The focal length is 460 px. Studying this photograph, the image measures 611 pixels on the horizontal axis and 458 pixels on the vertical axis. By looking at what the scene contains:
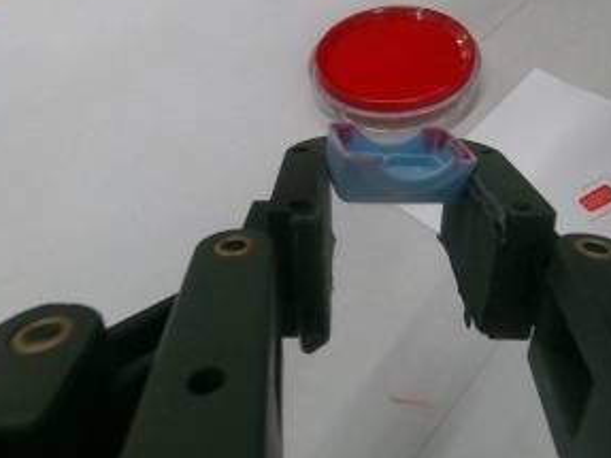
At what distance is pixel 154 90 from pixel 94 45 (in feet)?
0.216

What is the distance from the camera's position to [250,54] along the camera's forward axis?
0.253m

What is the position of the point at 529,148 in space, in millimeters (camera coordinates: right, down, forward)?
(94, -34, 184)

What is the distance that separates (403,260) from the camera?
0.544 ft

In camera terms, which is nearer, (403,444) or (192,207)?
(403,444)

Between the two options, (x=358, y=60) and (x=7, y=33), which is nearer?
(x=358, y=60)

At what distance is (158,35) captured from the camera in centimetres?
27.9

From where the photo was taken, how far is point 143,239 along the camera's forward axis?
0.192 meters

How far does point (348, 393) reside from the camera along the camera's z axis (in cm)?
14.3

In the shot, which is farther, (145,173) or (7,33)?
(7,33)

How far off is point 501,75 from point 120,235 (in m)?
0.185

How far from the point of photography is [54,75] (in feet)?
0.886

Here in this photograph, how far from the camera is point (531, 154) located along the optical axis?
18.2 cm

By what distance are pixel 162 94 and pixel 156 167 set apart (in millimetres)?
51

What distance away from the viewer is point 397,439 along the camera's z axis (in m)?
0.133

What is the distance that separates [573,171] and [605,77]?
0.063 meters

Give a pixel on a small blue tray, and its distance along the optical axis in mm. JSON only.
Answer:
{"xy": [397, 165], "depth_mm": 73}

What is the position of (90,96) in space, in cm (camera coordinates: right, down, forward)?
(-11.1, -6.9, 25.3)
